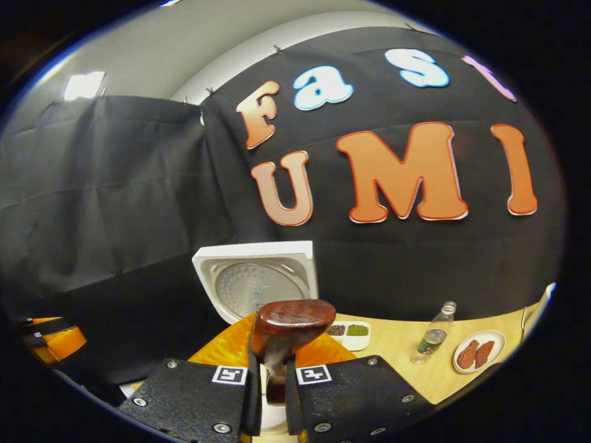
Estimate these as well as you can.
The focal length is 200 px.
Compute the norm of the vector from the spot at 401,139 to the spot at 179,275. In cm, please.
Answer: Approximately 108.1 cm.
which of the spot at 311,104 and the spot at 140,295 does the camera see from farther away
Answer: The spot at 140,295, I'd say.
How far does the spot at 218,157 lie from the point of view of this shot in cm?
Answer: That's 76.5 cm.
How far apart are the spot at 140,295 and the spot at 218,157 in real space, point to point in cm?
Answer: 83.1 cm or so.
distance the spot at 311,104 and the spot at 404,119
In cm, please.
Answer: 30.6 cm or so.
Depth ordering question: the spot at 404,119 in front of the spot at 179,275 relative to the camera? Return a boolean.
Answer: true
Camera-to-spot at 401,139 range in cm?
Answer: It's about 44.6 cm away.
